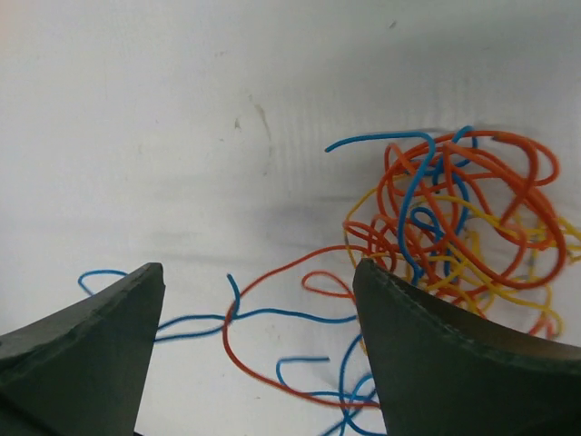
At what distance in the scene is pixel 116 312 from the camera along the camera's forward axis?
0.319 ft

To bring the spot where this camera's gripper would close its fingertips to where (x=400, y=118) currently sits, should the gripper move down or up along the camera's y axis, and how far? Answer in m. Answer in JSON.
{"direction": "up", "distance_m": 0.058}

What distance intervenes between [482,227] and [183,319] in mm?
186

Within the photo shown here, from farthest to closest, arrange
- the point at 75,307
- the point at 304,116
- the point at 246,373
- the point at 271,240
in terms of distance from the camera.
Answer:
the point at 246,373 → the point at 271,240 → the point at 304,116 → the point at 75,307

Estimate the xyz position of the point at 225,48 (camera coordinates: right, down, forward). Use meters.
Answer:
(-0.034, -0.086, 0.194)

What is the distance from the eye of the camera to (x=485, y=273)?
15.7cm

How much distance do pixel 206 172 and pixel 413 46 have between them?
4.76 inches

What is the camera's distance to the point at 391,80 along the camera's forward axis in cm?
16.1

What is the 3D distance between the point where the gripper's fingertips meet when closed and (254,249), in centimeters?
6.4

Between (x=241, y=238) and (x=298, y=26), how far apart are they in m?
0.11

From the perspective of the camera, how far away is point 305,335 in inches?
8.20

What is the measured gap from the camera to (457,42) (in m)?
0.15

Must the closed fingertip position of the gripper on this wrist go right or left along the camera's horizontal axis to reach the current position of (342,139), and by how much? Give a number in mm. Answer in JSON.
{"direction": "right", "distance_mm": 37}

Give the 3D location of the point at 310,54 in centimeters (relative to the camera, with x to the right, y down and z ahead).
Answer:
(0.8, -7.3, 17.4)

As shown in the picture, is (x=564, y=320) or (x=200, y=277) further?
(x=200, y=277)

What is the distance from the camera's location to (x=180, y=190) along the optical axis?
0.23 m

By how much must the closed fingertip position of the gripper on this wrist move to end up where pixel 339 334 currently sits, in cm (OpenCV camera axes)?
(3.9, 4.2, 4.9)

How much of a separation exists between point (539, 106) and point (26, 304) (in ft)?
1.42

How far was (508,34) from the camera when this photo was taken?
14.0 centimetres

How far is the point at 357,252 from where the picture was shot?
18.5 centimetres

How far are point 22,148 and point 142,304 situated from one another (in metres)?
0.27

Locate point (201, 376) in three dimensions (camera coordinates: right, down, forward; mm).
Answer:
(-61, 106, 257)

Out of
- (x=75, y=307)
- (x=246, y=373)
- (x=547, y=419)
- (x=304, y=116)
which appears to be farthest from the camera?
(x=246, y=373)

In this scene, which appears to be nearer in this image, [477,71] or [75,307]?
[75,307]

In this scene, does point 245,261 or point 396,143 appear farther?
point 245,261

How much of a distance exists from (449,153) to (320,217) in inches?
2.48

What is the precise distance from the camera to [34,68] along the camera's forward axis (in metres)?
0.27
